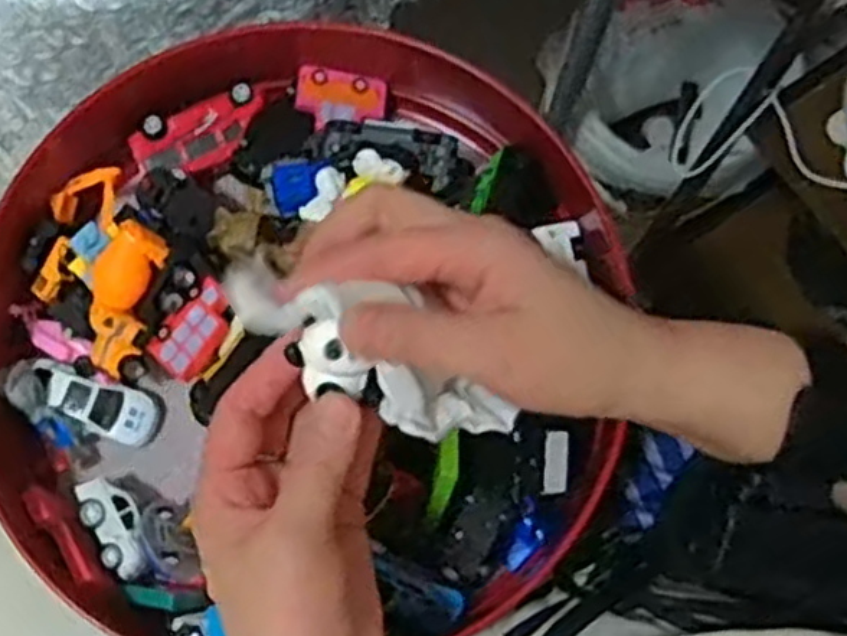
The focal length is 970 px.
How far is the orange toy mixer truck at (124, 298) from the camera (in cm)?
48.9
